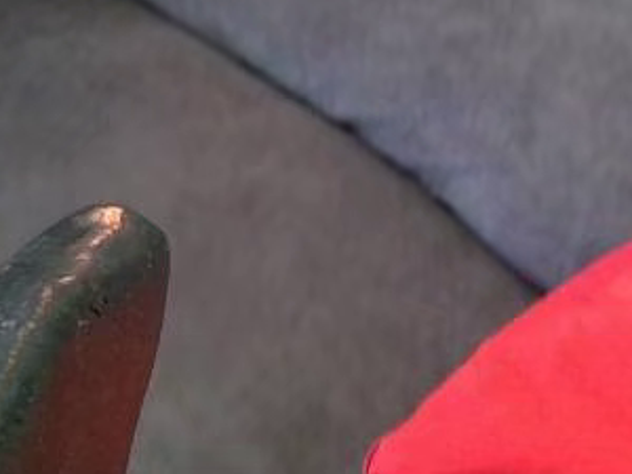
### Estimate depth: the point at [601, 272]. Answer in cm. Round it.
Depth: 34 cm.

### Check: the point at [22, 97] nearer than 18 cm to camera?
no

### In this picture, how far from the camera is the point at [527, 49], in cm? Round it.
The depth is 40 cm.

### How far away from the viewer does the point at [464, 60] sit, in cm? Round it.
I'd estimate 41 cm.

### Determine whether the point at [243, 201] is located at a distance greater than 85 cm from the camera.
no

